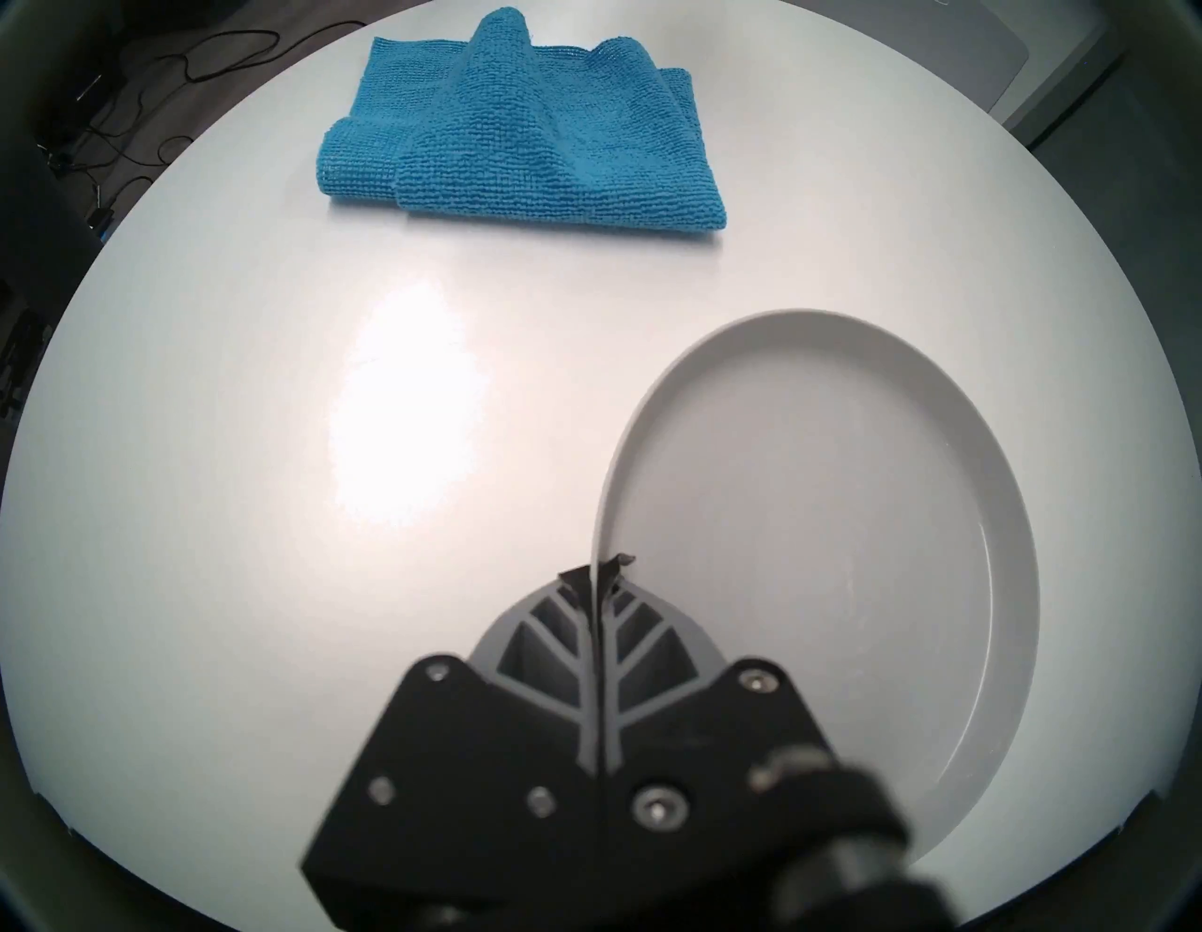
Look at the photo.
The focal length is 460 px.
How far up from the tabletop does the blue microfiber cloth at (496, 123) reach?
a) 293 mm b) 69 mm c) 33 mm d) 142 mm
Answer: c)
